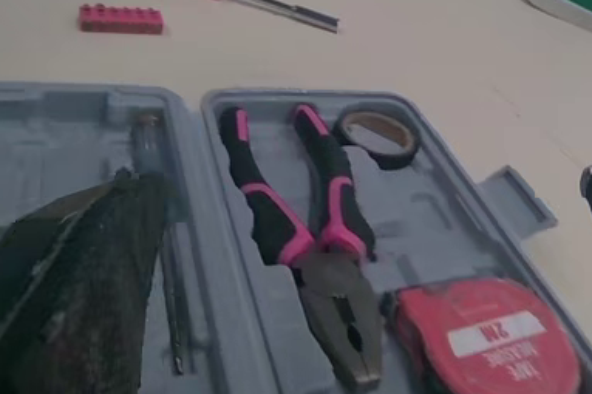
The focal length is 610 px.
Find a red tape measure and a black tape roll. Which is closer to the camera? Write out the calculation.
Red tape measure: at (493, 354), depth ≈ 21.1 cm
Black tape roll: at (362, 127), depth ≈ 33.3 cm
Comparison: 21.1 < 33.3
Closer: red tape measure
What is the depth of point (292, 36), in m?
0.426
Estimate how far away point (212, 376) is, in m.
0.190
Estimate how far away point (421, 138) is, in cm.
32.8
